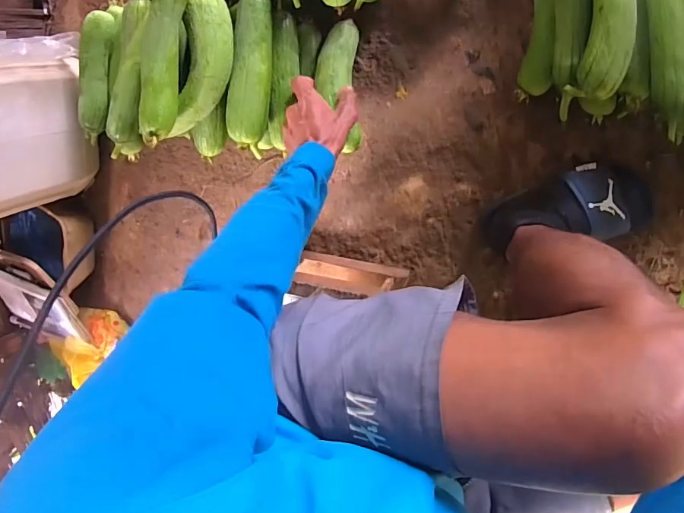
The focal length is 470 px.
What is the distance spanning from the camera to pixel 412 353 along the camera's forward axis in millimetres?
314

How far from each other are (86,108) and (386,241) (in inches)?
21.77

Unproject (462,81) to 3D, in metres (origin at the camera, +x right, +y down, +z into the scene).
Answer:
(0.175, -0.251, 0.622)

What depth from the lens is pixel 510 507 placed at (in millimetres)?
394

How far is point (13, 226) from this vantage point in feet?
2.834

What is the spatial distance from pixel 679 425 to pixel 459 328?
0.540 feet

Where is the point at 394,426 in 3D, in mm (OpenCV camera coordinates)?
(36, 115, 300)

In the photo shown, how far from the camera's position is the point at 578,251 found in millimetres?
316

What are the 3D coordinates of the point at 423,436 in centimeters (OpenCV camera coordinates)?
(5.2, 11.6, 28.2)

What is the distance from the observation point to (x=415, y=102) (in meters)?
0.653

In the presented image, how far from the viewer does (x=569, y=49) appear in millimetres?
490

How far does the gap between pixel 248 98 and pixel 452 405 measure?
46.7 centimetres

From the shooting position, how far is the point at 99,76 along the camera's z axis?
0.662m

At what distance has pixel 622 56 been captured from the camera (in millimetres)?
432

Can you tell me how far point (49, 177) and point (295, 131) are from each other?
1.622 feet

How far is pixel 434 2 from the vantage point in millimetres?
598

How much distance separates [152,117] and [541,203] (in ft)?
1.658
